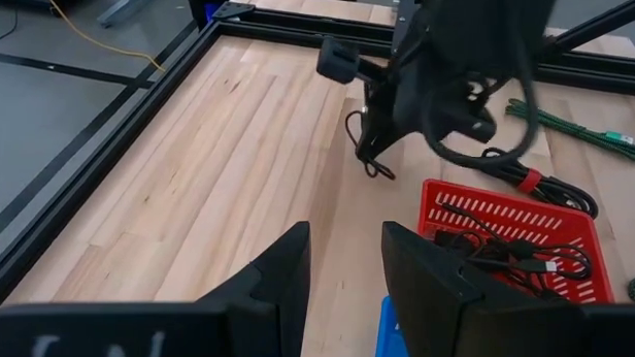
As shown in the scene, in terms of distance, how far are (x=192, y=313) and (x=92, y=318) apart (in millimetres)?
11

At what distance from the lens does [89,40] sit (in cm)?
218.1

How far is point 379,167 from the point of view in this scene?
1.332ft

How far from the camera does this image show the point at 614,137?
421mm

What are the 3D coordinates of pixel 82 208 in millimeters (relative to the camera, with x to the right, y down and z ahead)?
(-259, 34, 366)

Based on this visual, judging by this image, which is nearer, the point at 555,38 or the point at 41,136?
the point at 555,38

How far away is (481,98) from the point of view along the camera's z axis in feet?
0.842

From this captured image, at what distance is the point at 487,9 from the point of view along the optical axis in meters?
0.191

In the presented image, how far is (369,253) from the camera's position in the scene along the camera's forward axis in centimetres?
33.8

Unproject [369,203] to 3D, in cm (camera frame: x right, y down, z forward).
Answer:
(5.8, 2.8, 37.5)

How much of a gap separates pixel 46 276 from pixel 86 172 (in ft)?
0.382

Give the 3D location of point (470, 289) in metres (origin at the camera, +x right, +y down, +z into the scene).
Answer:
(0.029, 0.021, 0.063)

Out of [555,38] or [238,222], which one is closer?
[238,222]

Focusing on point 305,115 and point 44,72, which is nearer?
point 305,115

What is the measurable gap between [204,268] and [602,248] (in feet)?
1.346

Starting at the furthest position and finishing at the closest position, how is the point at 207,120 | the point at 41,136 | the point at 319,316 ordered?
the point at 41,136 > the point at 207,120 > the point at 319,316

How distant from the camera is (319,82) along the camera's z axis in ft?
1.691

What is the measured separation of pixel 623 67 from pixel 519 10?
497 millimetres

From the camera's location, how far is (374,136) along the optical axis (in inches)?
13.53

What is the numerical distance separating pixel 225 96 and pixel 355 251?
30.1cm

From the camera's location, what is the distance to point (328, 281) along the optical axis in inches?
12.61

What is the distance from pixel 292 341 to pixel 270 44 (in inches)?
22.71

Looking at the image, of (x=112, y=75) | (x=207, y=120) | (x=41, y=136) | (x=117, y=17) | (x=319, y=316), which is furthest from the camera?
(x=117, y=17)
